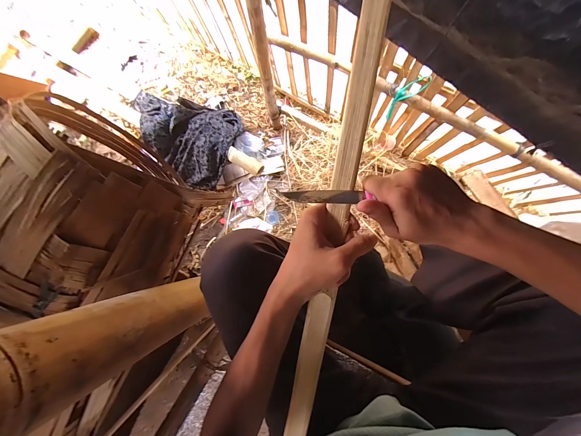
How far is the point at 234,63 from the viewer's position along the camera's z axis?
131.8cm

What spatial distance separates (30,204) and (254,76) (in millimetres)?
1232

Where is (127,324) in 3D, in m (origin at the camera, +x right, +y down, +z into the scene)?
(-0.179, 0.117, 0.275)

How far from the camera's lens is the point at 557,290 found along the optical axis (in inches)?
8.94

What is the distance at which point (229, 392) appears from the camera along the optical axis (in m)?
0.283

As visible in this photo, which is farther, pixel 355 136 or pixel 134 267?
pixel 134 267

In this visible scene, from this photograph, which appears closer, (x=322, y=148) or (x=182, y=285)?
(x=182, y=285)

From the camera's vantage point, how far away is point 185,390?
540 mm

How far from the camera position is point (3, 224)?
13.00 inches

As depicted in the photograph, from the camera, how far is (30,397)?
0.174 metres

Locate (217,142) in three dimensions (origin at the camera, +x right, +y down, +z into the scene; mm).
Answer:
(-316, -327, 1084)

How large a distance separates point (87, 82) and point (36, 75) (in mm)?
229

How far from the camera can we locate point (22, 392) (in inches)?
6.69

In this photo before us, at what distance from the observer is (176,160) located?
114.8 cm

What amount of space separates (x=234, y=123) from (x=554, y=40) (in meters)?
1.113

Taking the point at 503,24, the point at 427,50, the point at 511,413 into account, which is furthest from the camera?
the point at 427,50

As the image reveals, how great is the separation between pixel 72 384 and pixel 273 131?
124.7 centimetres

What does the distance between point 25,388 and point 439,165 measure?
1385 mm

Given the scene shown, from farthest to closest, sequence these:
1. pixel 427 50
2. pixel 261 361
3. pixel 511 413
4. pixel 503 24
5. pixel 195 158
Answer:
pixel 195 158
pixel 427 50
pixel 503 24
pixel 511 413
pixel 261 361

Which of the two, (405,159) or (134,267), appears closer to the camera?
(134,267)

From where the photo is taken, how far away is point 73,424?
373 millimetres

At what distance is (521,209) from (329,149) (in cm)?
89.1

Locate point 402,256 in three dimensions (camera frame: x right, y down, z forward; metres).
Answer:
(0.416, 0.143, 0.926)
